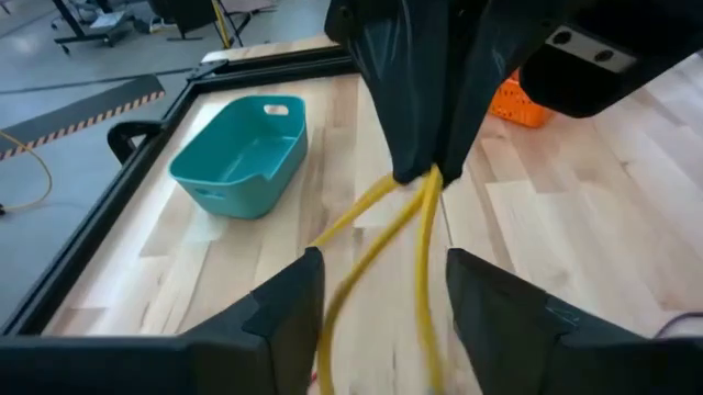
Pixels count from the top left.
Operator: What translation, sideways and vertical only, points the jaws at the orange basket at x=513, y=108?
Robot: 16.9 cm to the right, 1.7 cm up.
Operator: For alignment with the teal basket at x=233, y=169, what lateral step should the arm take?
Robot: 15.8 cm to the left.
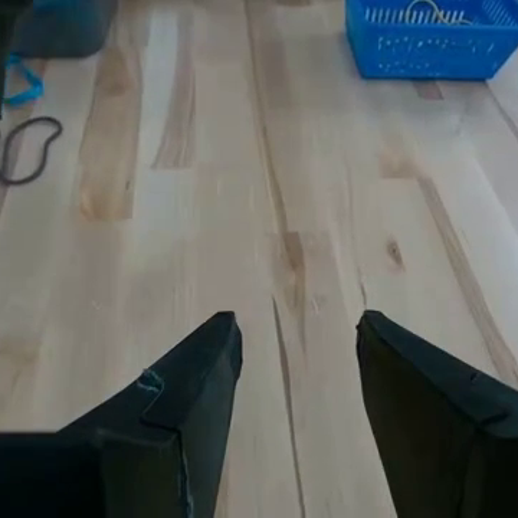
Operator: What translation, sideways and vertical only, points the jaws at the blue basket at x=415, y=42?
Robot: 11.8 cm to the right, 8.6 cm up.
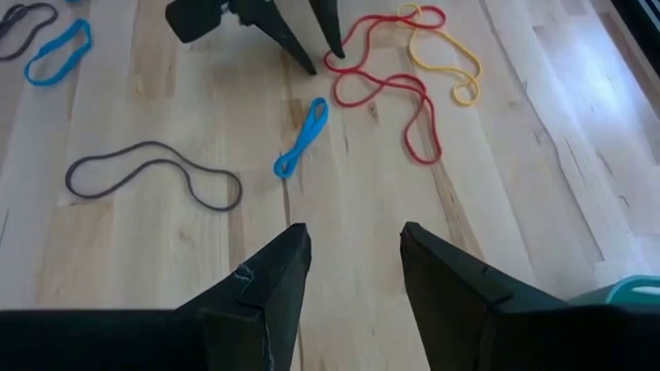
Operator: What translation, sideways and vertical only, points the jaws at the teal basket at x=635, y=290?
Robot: 17.6 cm to the right, 7.6 cm down.
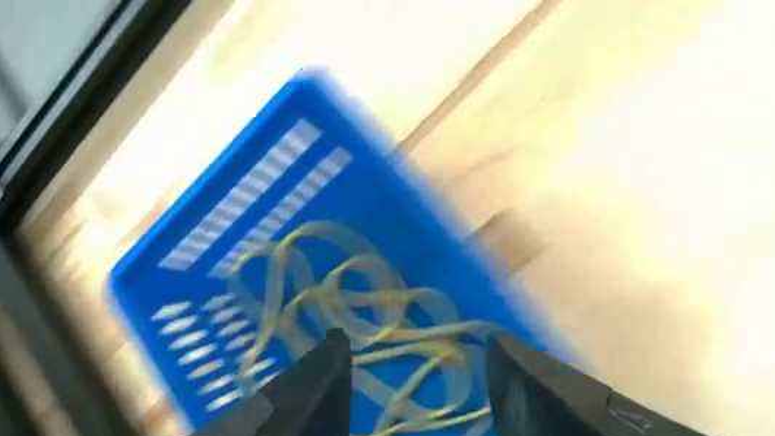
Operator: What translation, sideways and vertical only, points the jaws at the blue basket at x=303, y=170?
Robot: 3.9 cm to the left, 2.8 cm up.
